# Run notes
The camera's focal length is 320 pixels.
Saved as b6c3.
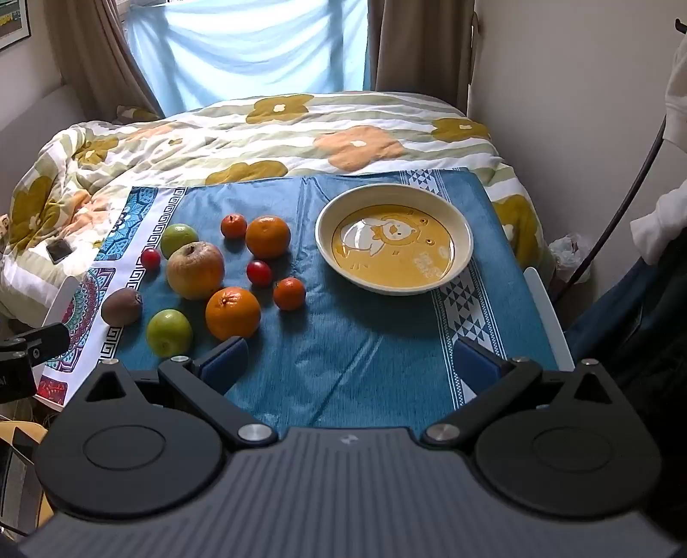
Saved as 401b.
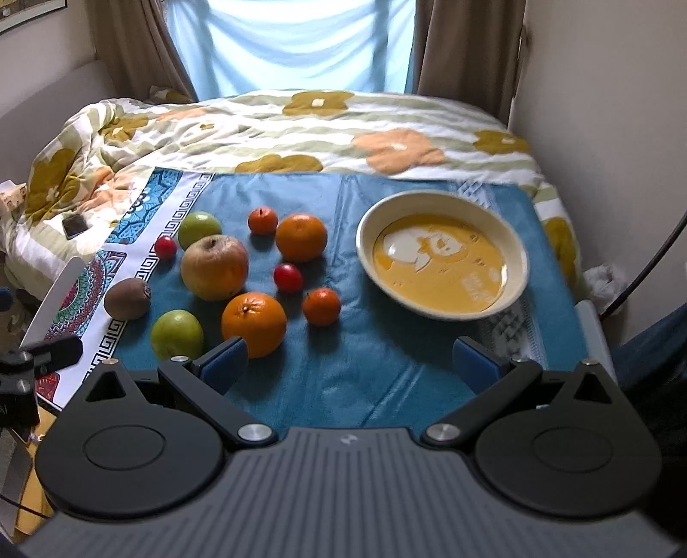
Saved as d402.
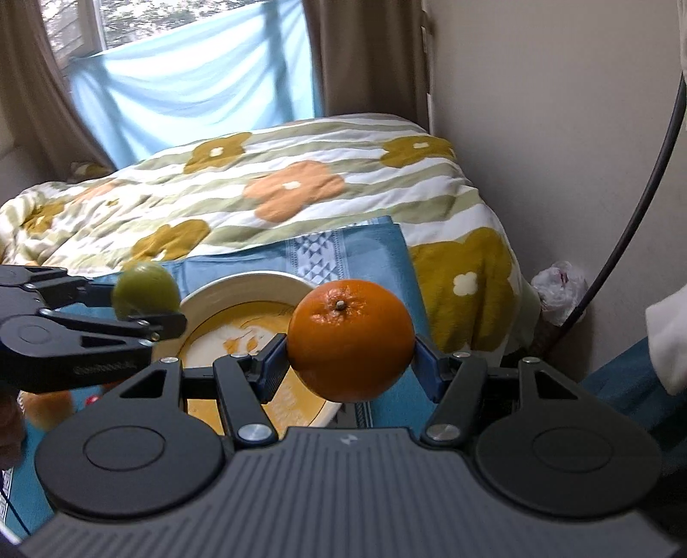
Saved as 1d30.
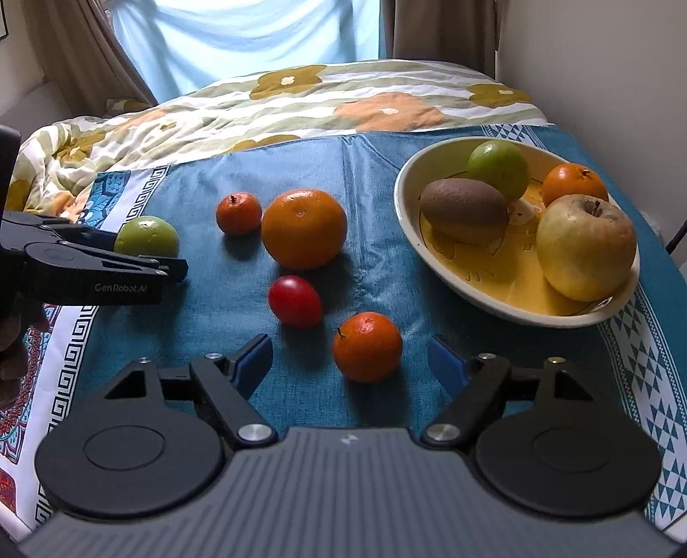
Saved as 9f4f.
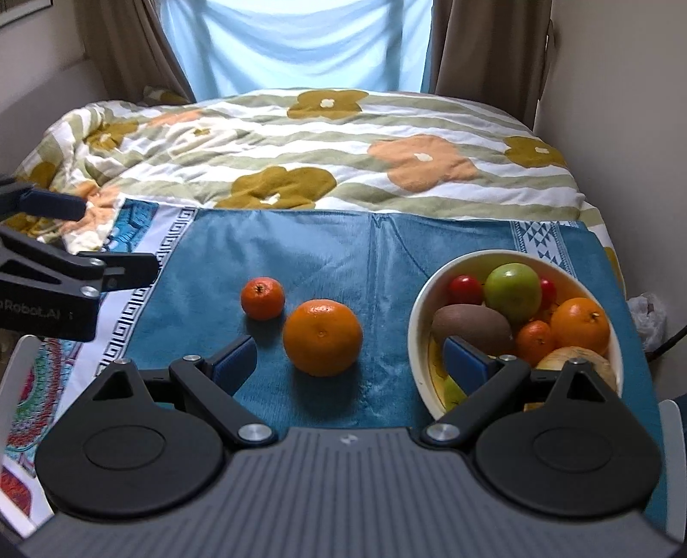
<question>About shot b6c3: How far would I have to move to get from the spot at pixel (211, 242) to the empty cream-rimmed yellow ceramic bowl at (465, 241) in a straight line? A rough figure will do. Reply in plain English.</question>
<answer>Roughly 35 centimetres in a straight line.</answer>
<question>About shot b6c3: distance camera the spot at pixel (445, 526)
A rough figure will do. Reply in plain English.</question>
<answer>It's about 3 centimetres away.</answer>
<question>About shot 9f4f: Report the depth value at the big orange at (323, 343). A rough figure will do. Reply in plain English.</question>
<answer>The camera is 21 centimetres from the big orange at (323, 343).</answer>
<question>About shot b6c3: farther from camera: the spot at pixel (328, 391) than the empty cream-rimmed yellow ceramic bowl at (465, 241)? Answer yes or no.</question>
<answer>no</answer>
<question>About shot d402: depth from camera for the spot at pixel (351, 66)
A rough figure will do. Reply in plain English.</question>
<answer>Roughly 119 centimetres from the viewpoint.</answer>
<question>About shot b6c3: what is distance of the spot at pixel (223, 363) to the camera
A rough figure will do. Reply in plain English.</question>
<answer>Around 11 centimetres.</answer>
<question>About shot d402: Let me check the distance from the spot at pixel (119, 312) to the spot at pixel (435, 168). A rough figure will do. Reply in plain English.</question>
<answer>Around 79 centimetres.</answer>
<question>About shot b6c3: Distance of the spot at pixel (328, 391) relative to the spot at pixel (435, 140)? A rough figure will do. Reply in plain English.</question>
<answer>Somewhere around 96 centimetres.</answer>
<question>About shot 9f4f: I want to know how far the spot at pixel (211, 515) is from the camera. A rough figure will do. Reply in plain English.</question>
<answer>Roughly 3 centimetres from the viewpoint.</answer>
